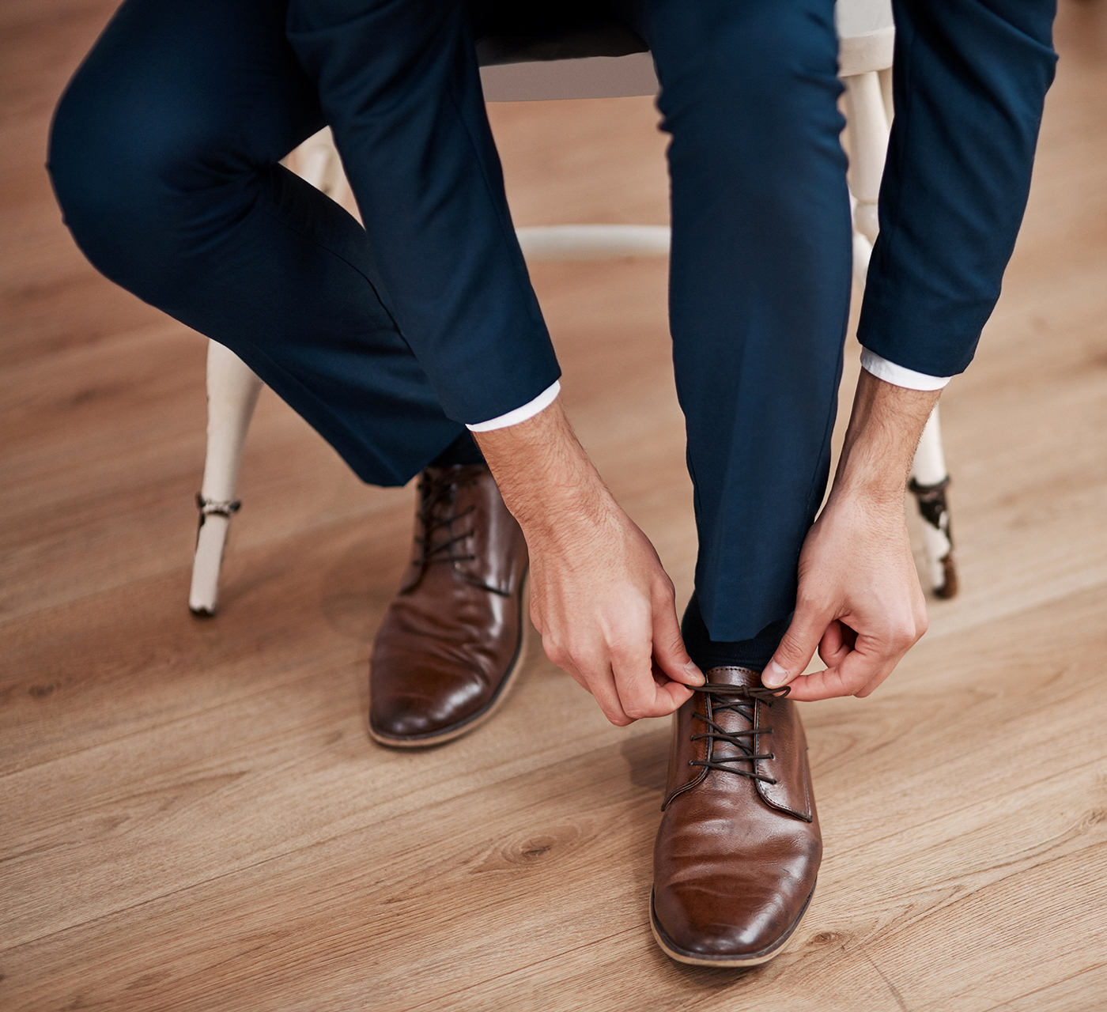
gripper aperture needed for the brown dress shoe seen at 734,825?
The brown dress shoe seen at 734,825: about 106 millimeters.
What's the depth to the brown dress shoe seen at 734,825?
Close to 1012 millimeters.
